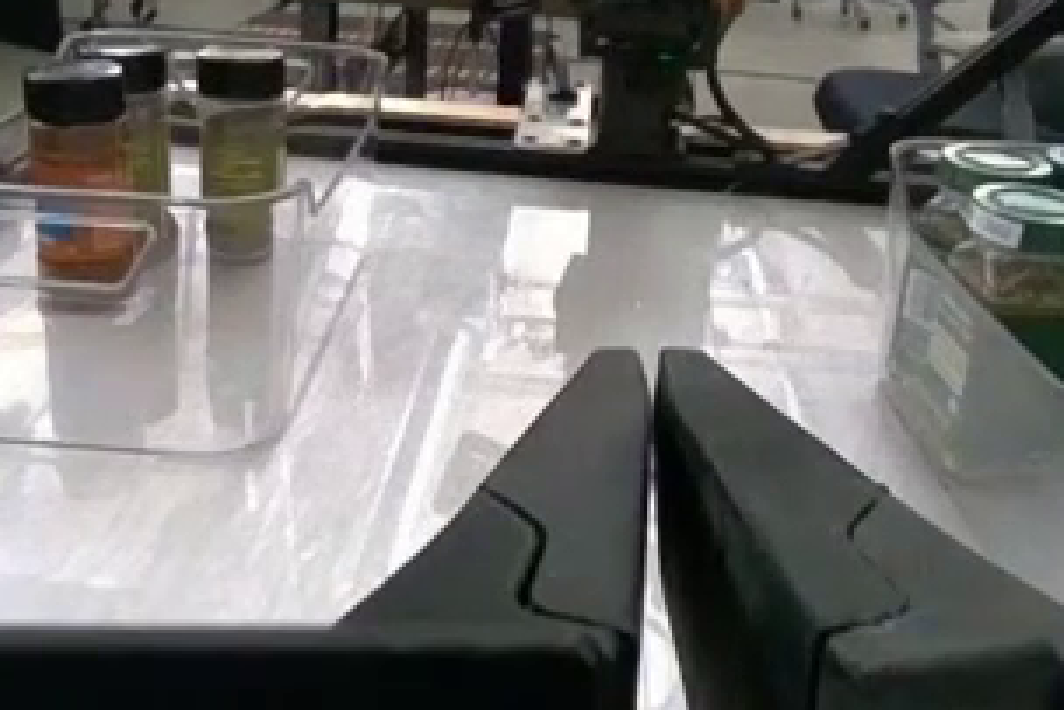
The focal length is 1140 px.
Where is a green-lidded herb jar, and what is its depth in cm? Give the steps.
Location: (1023, 271)
Opposite edges: (1013, 334), (1043, 186)
Apparent size = √((1043 − 1013)² + (334 − 186)²) = 151 px
True size ≈ 5.9 cm
Distance from the camera = focal length × true size / apparent size = 1140 × 5.9 / 151 = 44.5 cm
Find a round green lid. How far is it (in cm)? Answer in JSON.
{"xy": [978, 162], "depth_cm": 46.4}
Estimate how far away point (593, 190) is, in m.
0.745
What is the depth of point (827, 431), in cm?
47.2
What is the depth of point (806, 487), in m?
0.076
